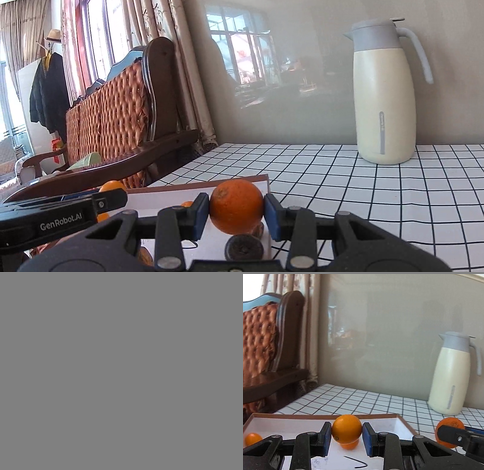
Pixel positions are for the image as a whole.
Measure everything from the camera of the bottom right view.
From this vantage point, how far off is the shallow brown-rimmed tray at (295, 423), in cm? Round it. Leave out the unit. 31
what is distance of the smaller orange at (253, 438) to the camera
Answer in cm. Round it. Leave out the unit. 22
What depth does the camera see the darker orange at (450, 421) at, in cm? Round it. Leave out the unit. 18
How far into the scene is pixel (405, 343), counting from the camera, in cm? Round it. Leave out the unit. 62
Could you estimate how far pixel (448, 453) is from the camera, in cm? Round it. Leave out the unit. 7
